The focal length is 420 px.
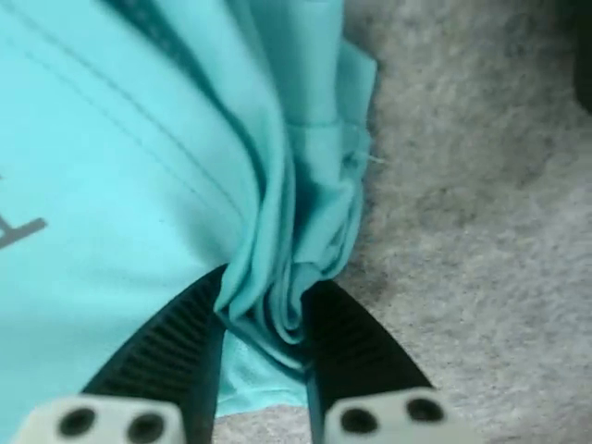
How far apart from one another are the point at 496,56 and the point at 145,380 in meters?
0.093

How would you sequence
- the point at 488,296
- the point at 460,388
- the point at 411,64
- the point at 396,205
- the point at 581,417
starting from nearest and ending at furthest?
1. the point at 411,64
2. the point at 396,205
3. the point at 488,296
4. the point at 460,388
5. the point at 581,417

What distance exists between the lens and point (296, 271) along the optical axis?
113 mm

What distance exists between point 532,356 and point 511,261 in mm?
56

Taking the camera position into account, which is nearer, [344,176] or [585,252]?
[344,176]

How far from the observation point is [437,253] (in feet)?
0.369

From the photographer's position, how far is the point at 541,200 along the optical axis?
0.102 meters

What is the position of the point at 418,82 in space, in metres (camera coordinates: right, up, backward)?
(0.025, 0.026, -0.082)

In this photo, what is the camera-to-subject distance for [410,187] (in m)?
0.098

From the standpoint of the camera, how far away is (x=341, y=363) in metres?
0.089

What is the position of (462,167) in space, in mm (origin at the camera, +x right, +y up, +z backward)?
(39, 11, -95)

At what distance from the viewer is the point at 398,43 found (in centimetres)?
7.8

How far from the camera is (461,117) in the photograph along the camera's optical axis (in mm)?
87

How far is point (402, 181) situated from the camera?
3.82 inches

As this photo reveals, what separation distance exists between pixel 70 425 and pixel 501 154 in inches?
3.96

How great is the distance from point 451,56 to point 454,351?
0.339ft

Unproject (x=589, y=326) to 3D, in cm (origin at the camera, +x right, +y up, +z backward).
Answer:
(9.9, -3.7, -14.0)

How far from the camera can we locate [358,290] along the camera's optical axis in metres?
0.121

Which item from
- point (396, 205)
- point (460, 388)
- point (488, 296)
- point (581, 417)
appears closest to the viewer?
point (396, 205)

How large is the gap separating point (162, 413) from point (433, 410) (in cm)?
4.9

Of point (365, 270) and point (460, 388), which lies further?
point (460, 388)

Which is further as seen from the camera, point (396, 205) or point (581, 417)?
point (581, 417)

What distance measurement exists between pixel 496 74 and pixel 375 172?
0.030 metres
